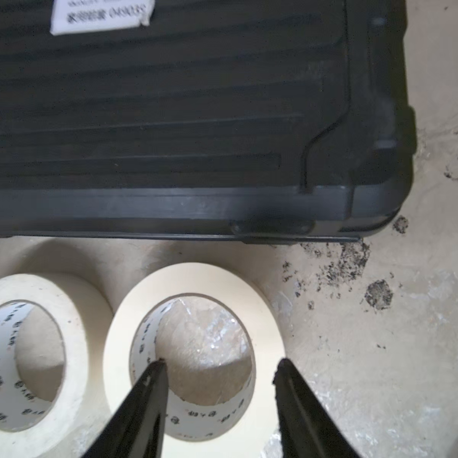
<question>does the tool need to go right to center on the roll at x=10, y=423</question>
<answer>Nope.</answer>
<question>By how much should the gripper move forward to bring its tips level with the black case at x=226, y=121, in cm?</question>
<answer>7.8</answer>
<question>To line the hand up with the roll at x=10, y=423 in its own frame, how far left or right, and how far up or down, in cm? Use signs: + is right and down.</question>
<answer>(-14.4, 10.4)</answer>
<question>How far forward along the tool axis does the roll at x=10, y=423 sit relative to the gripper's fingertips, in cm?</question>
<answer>3.8</answer>
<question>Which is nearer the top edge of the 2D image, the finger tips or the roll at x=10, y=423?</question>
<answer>The finger tips.</answer>
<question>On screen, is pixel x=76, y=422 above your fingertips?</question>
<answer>Nope.</answer>
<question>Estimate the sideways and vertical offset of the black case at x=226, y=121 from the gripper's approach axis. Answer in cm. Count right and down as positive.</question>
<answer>(0.3, -7.5)</answer>
